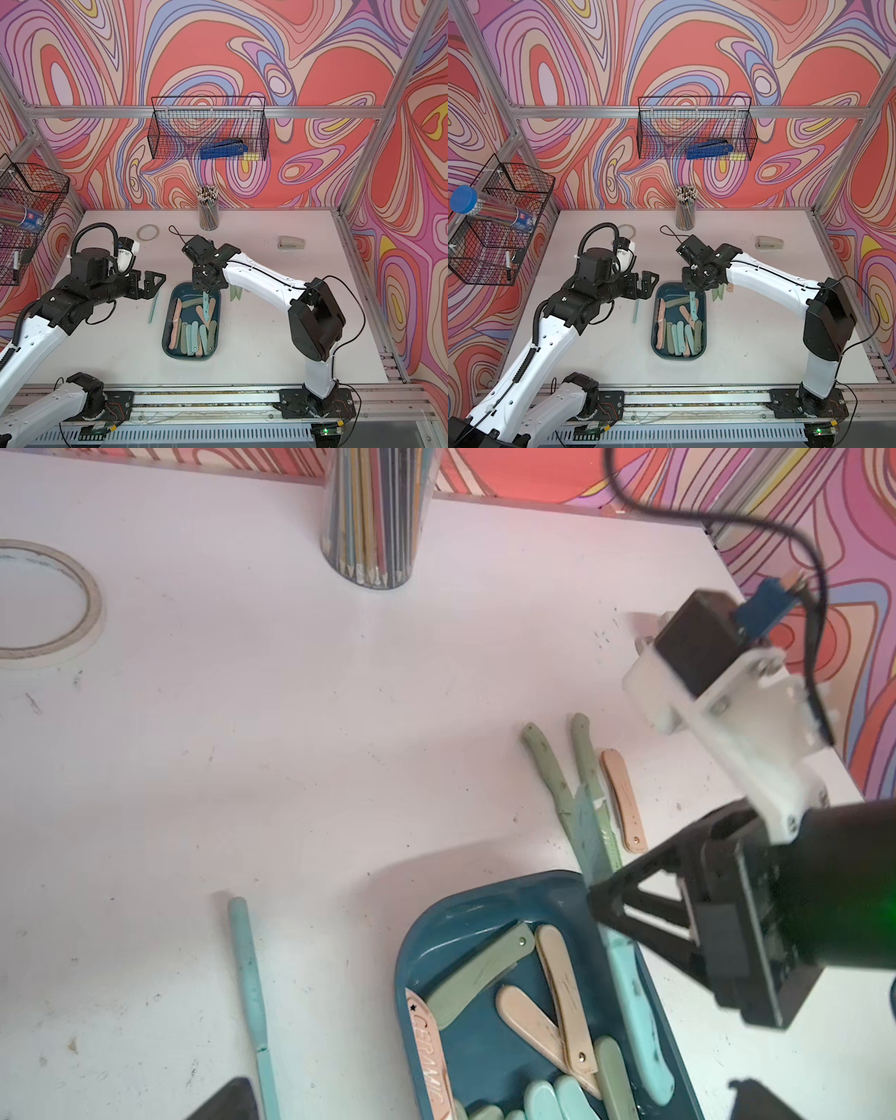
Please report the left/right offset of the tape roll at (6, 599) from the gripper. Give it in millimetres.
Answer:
Probably 310 mm left.
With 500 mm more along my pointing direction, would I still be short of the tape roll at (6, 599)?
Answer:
No.
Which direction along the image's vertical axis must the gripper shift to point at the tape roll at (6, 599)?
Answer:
Up, as the camera sees it.
